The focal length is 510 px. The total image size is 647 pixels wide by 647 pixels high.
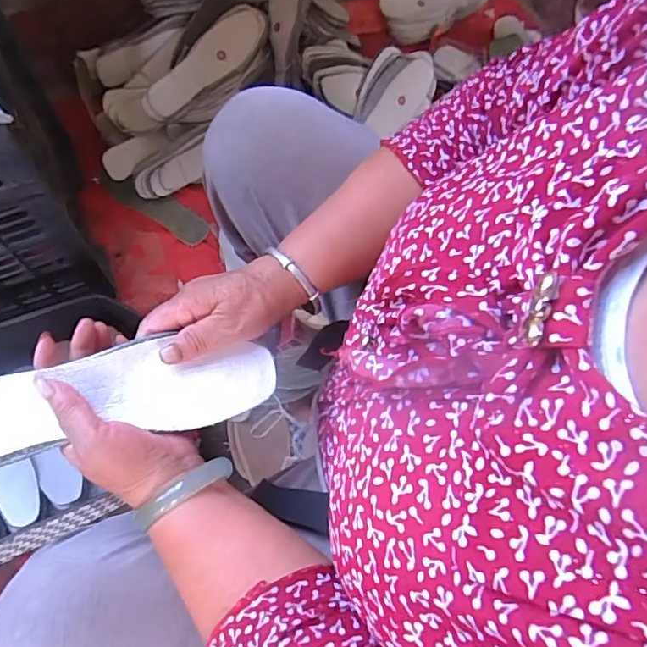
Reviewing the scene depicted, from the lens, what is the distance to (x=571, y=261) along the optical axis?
7.96 inches

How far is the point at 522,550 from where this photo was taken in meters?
0.19

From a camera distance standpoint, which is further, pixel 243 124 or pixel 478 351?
pixel 243 124

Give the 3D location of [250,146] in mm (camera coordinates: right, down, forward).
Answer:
(-64, -148, 424)

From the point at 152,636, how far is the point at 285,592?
94 mm

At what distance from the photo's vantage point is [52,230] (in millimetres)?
604

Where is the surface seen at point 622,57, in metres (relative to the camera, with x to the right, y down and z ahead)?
(0.135, -0.122, 0.256)

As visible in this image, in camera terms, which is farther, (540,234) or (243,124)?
(243,124)

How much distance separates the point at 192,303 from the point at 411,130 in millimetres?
207

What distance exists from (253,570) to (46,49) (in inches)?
37.35

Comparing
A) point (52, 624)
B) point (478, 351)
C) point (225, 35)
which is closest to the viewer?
point (478, 351)

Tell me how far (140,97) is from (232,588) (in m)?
0.85

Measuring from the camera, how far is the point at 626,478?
167 millimetres

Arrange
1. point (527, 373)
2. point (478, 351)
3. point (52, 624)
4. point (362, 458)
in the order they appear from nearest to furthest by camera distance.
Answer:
1. point (527, 373)
2. point (478, 351)
3. point (362, 458)
4. point (52, 624)

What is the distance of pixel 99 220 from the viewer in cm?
87.4

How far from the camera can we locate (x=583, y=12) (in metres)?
1.06

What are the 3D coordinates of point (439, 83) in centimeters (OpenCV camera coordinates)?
(21.2, -45.7, 101.8)

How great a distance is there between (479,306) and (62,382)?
267 mm

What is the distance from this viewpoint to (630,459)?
6.66 inches

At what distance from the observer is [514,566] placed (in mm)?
188

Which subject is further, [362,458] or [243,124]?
[243,124]

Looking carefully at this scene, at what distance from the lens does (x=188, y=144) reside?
889 millimetres
